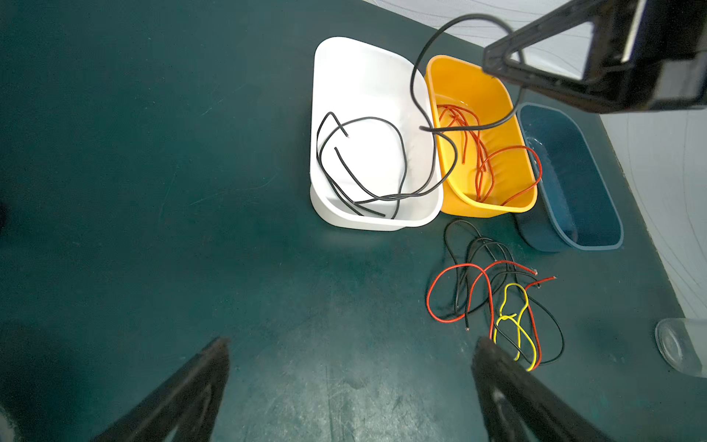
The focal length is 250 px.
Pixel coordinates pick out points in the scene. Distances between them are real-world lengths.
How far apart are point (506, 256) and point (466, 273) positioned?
0.290 ft

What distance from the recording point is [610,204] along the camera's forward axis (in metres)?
0.41

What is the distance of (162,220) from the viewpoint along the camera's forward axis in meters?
0.26

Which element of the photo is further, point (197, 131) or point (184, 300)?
point (197, 131)

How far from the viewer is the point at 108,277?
0.23 metres

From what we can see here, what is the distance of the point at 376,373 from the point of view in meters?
0.27

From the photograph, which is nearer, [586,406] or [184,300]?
[184,300]

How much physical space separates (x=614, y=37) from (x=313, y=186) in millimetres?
224

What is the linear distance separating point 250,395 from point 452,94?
511 millimetres

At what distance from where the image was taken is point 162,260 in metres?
0.24

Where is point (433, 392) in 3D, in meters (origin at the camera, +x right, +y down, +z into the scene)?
(0.098, 0.195, 0.287)

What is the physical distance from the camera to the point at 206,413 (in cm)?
8.1

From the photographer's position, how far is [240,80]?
337mm

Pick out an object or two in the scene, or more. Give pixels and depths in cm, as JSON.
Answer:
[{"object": "yellow bin", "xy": [481, 84], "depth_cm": 43.1}]

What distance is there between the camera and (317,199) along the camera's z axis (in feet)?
0.87

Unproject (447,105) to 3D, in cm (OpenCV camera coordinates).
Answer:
(17.6, -18.1, 44.0)

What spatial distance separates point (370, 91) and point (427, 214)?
21.6cm

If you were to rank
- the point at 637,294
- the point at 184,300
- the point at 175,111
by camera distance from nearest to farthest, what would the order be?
the point at 184,300 → the point at 175,111 → the point at 637,294
